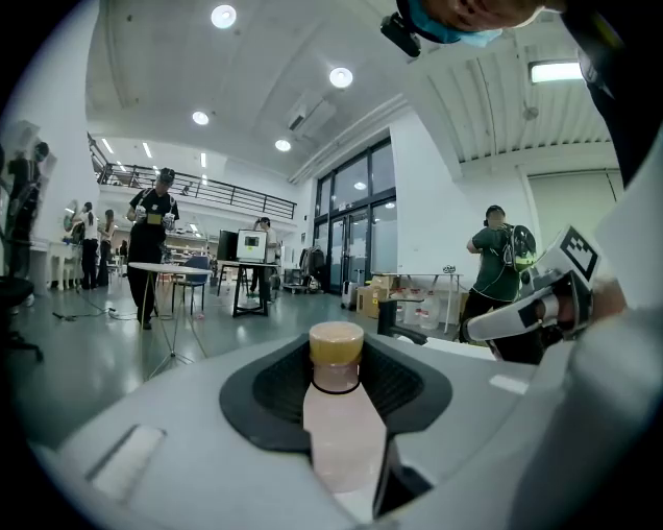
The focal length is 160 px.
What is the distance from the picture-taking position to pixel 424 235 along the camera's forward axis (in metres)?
2.500

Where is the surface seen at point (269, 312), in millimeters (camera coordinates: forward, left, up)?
(2283, 955, -734)

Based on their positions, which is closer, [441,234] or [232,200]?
[441,234]

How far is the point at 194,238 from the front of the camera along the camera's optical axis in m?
4.647

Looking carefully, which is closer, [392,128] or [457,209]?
[457,209]

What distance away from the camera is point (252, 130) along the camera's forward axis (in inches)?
157.96

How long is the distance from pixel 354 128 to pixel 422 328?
5.032m

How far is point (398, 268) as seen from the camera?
2841 millimetres

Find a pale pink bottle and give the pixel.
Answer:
[341, 427]

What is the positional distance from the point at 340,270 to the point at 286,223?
2.927m

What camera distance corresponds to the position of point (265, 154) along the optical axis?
16.451 ft

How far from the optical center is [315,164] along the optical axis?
5.026 m

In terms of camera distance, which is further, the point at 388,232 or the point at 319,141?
the point at 319,141

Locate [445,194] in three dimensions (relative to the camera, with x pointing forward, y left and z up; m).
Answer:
(2.203, -1.955, 1.202)

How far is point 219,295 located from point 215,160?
5427 mm

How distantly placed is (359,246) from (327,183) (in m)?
2.876

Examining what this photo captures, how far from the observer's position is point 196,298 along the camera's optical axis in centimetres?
230.6

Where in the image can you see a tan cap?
(338, 347)

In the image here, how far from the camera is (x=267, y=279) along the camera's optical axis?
226.0cm
